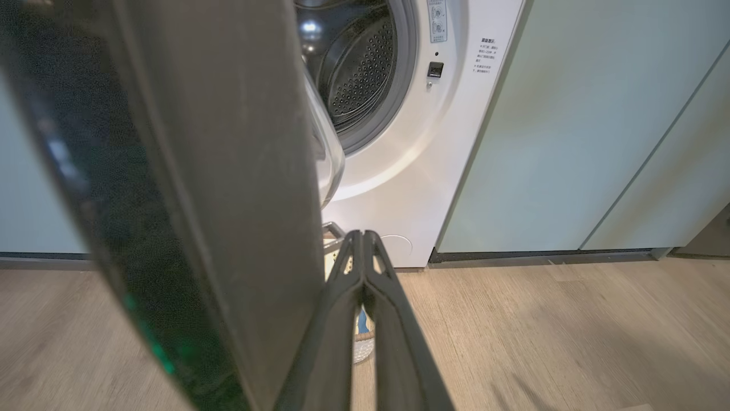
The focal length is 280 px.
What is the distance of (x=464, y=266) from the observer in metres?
0.790

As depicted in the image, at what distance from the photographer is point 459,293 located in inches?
28.22

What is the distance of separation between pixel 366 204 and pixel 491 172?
0.260 m

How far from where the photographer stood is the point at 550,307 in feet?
2.314

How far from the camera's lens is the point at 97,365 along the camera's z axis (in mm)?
501

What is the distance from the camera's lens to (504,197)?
0.599 meters

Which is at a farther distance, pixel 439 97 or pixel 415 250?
pixel 415 250

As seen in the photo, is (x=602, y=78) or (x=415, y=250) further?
(x=415, y=250)

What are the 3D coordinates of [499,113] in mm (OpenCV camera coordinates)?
(234, -150, 479)

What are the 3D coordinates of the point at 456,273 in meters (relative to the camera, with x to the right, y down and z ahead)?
(0.256, 0.204, 0.771)

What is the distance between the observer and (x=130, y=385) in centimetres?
48.3

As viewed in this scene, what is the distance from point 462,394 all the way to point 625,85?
64.0 centimetres

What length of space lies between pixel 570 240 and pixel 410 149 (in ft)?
1.792

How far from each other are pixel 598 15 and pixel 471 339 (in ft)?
2.089

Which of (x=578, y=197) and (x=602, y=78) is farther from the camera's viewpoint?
(x=578, y=197)

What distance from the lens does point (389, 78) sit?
0.455 metres

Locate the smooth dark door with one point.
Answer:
(228,171)

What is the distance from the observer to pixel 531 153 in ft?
1.764
